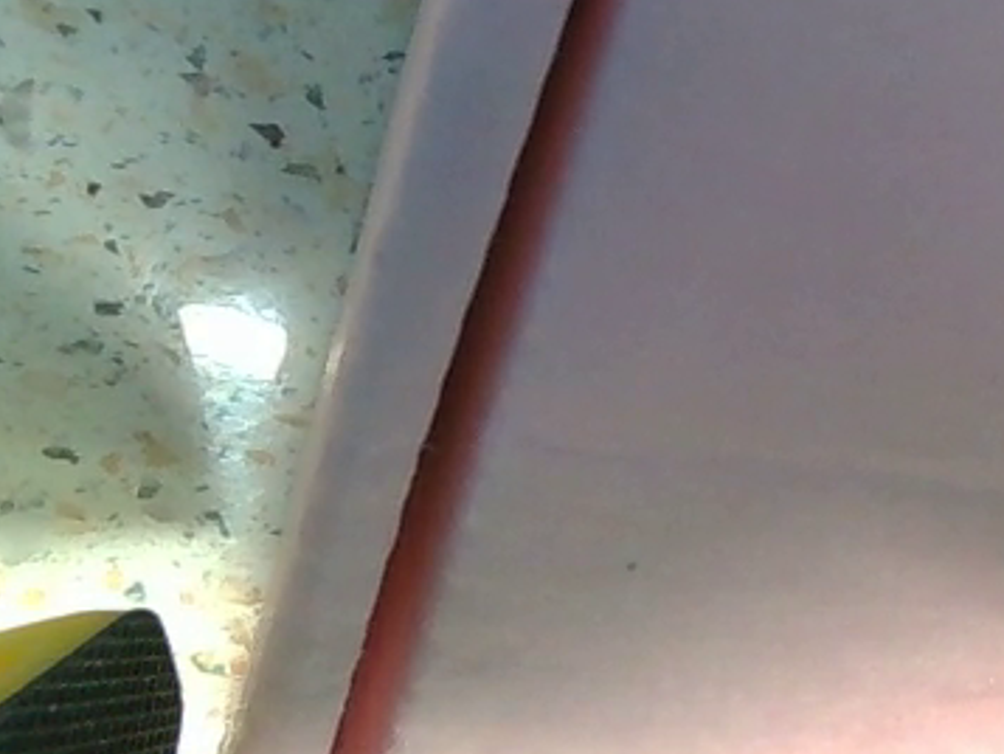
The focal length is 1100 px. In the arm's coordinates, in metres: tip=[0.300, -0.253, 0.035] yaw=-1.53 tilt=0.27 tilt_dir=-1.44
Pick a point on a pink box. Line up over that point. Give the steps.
Pink box: pixel (960, 223)
Going straight down, the gripper lands at: (643, 592)
Gap right in the picture ≈ 0.030 m
Gap up in the picture ≈ 0.033 m
Picture right, in the arm's axes = (cos(yaw), sin(yaw)) = (cos(-1.53), sin(-1.53)) = (0.041, -0.999)
Picture up, in the arm's axes = (-sin(yaw), cos(yaw)) = (0.999, 0.041)
Move = gap right × picture right + gap up × picture up = 0.030 × (0.041, -0.999) + 0.033 × (0.999, 0.041) = (0.034, -0.029) m
Target = tip + move = (0.300, -0.253) + (0.034, -0.029) = (0.334, -0.282) m
Length of the move = √(0.034² + (-0.029)²) = 0.045 m
Lined up to begin with (within 0.02 m)? 0.045 ≥ 0.02, so no
